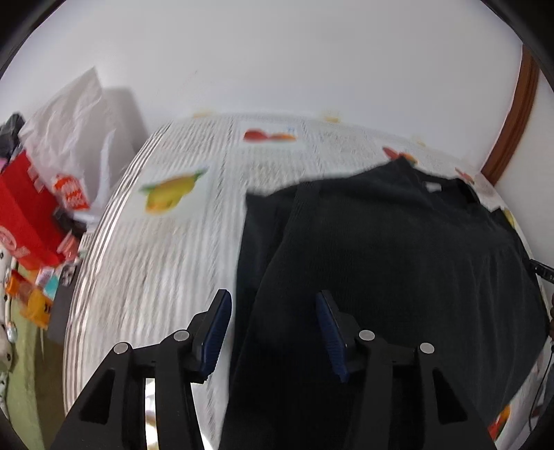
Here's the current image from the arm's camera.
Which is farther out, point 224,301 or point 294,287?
point 294,287
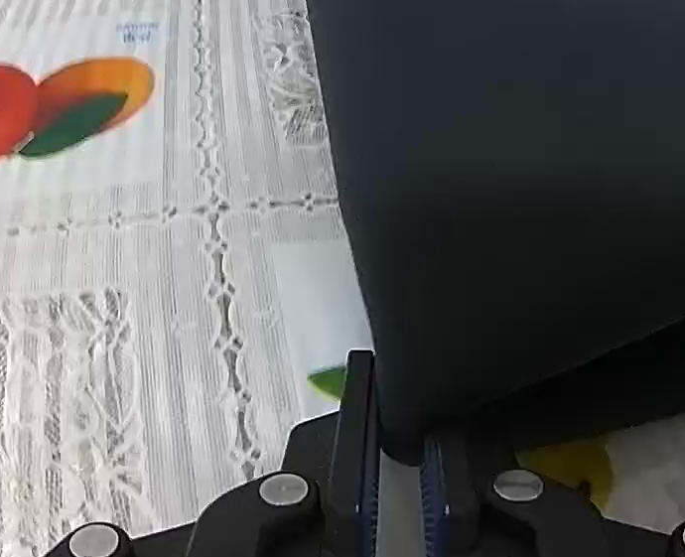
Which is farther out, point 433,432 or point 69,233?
point 69,233
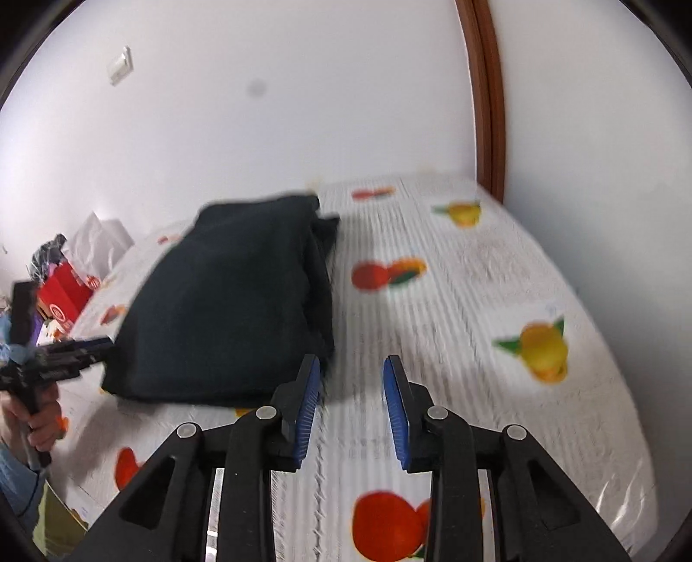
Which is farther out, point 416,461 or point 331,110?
point 331,110
